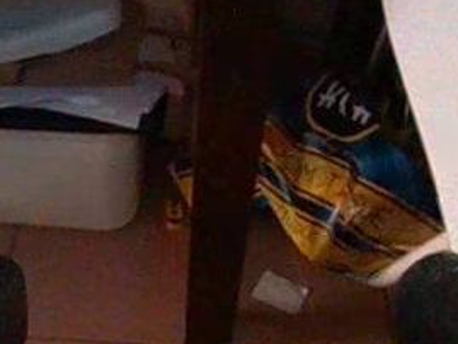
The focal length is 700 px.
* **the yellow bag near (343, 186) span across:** 16.6 cm
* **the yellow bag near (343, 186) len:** 24.1 cm
